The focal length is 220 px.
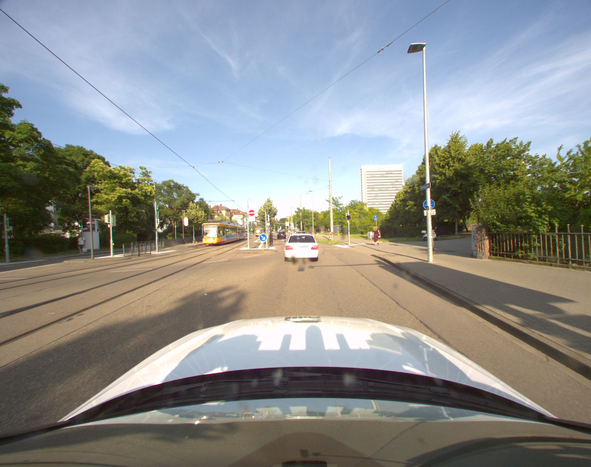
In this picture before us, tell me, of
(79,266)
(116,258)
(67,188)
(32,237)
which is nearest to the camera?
(79,266)

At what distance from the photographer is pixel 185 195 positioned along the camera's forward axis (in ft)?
164

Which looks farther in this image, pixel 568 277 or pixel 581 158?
pixel 581 158

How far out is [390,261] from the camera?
9.83 meters

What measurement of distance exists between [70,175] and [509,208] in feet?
97.1

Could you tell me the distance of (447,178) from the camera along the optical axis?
26.0 metres

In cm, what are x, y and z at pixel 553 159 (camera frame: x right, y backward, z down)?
(3351, -2919, -945)

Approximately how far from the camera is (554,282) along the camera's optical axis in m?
4.94

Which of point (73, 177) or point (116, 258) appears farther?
point (73, 177)

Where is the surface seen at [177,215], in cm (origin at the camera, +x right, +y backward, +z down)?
(-2806, -5080, -386)

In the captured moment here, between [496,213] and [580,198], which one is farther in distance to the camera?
[580,198]

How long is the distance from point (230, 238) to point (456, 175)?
30425 mm

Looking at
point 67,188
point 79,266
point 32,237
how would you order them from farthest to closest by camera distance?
point 32,237
point 67,188
point 79,266

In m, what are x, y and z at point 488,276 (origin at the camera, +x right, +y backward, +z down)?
(4.99, -5.85, 1.16)

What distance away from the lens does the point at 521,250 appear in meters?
7.48

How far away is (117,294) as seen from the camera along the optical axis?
5.76 metres

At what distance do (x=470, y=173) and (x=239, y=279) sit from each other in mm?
28944

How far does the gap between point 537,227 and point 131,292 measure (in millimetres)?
12112

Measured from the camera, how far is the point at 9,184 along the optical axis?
45.7 ft

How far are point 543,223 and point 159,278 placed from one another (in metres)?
12.8

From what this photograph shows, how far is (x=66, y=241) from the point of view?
2325cm

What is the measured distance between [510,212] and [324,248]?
40.7 ft

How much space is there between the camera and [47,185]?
17.0 meters
